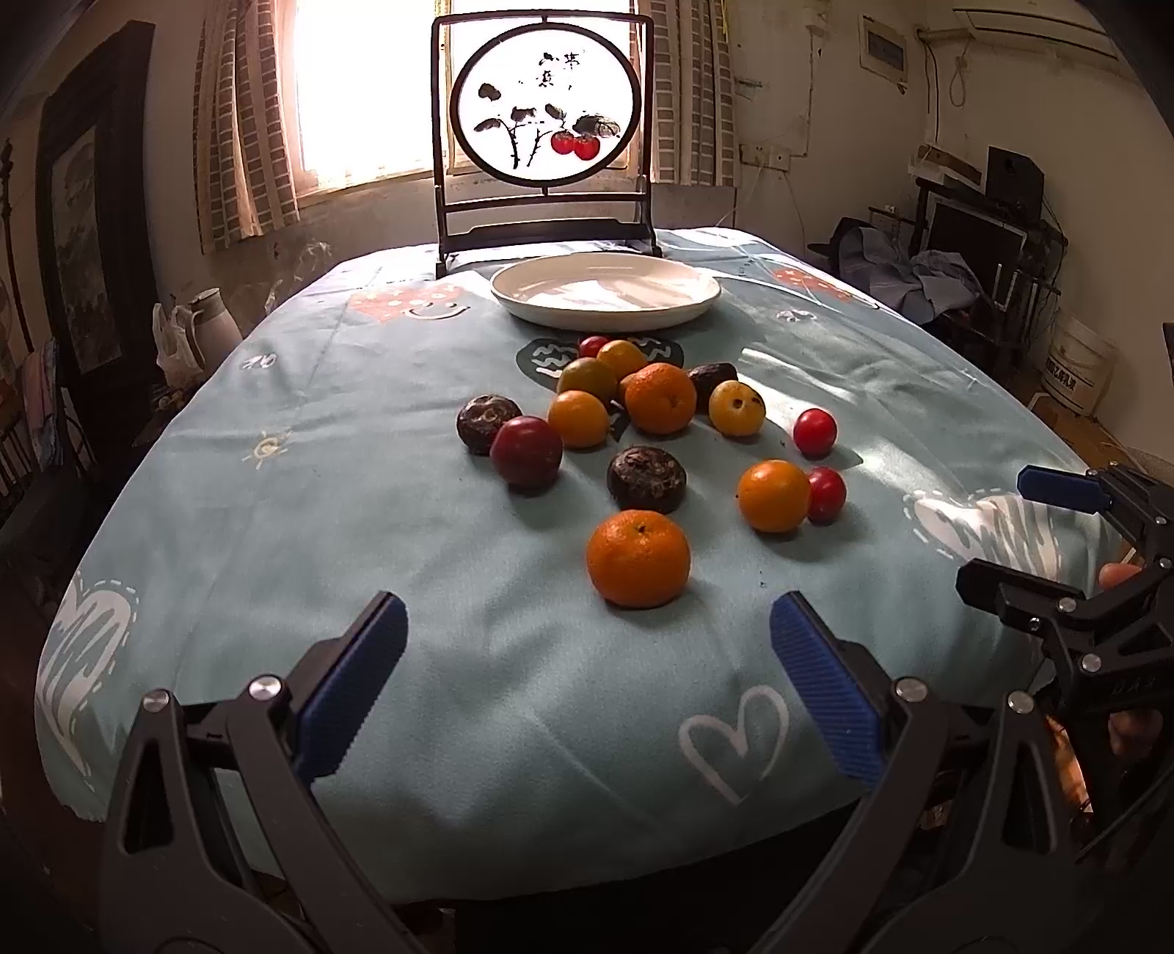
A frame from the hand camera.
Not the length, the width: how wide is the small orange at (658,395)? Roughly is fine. 5 cm.
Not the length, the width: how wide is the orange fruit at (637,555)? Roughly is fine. 4 cm.
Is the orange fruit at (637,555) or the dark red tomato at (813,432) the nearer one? The orange fruit.
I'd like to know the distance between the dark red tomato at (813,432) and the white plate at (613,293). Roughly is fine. 33 cm.
